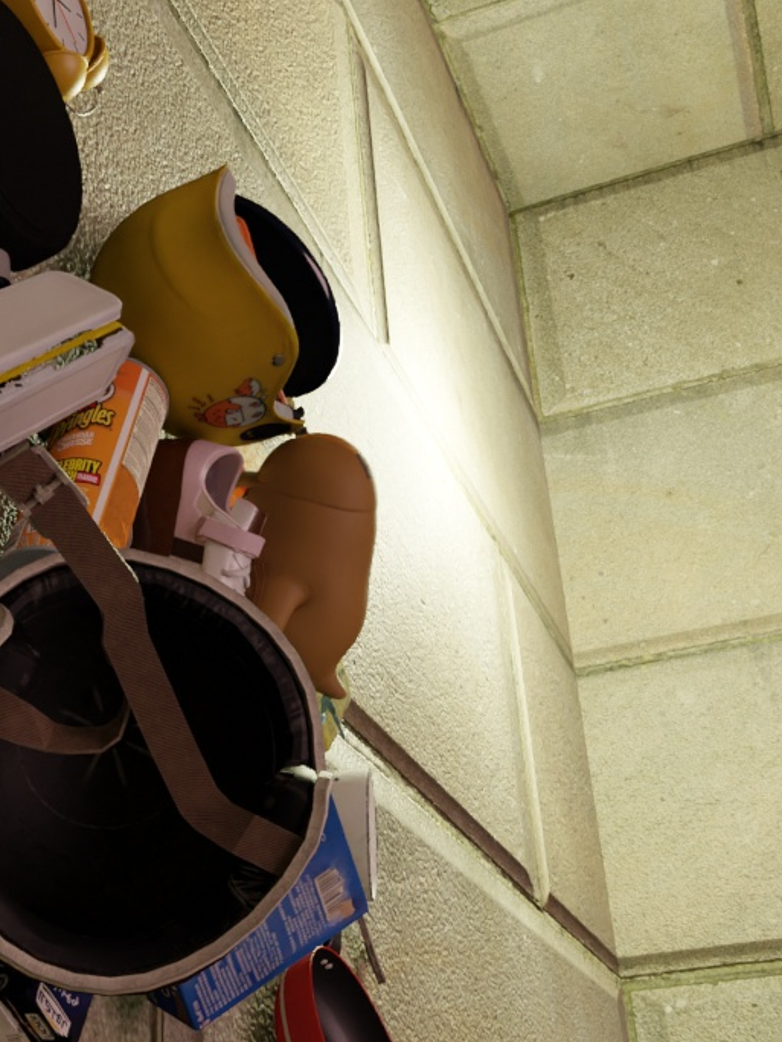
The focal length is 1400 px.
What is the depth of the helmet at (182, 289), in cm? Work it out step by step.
Edge pixels: (150, 199), (252, 444)
Physical span ≈ 21.0 cm
Span in pixels = √((252 − 150)² + (444 − 199)²) = 265 px
Distance from the camera = focal length × physical span ÷ span in pixels = 1400 × 21.0 ÷ 265 = 110.9 cm
